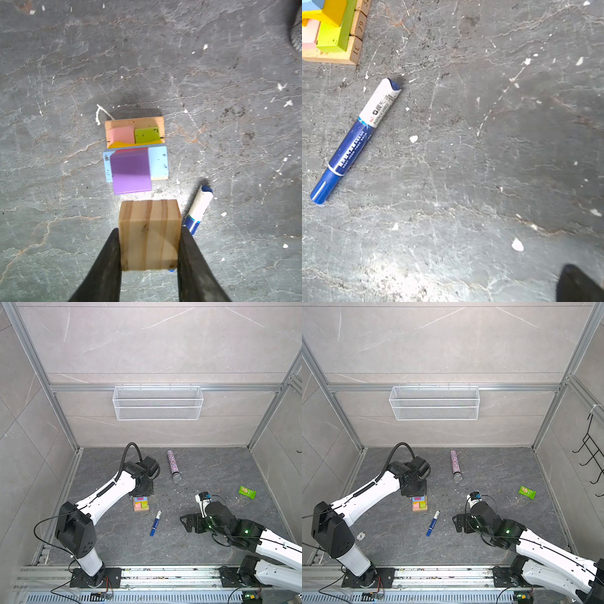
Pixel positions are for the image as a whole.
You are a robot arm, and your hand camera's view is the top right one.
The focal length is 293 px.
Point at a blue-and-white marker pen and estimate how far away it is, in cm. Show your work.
Pixel: (357, 141)
Opposite edges: (315, 203), (395, 79)
Size in pixels = sqrt((395 - 315)^2 + (203 - 79)^2) = 148 px
Actual size ≈ 13.1 cm
Distance = focal length * actual size / size in pixels = 293 * 13.1 / 148 = 25.9 cm
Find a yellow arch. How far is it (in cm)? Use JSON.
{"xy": [330, 11], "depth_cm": 27.9}
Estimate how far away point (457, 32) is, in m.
0.270
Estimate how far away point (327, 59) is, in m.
0.316
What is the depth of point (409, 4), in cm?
30.2
